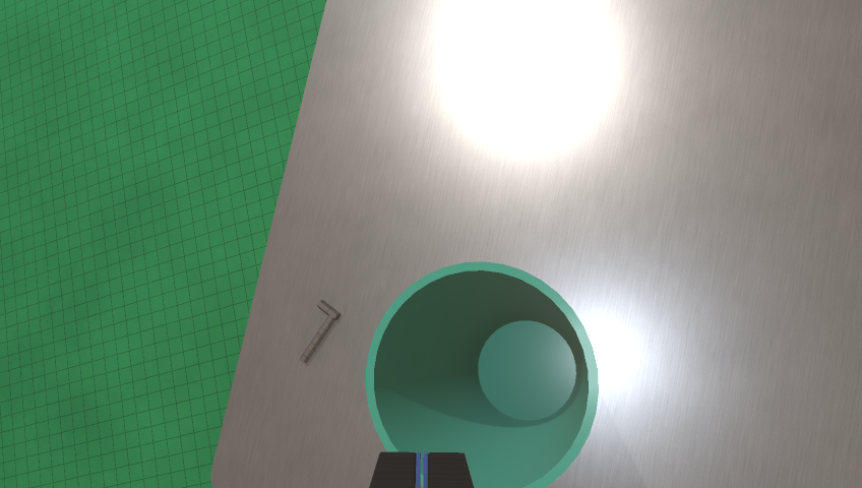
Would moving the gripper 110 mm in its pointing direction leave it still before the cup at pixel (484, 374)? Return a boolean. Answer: True
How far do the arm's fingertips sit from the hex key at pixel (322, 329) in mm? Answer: The gap is 185 mm.
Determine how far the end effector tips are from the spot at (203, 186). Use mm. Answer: Close to 279 mm.
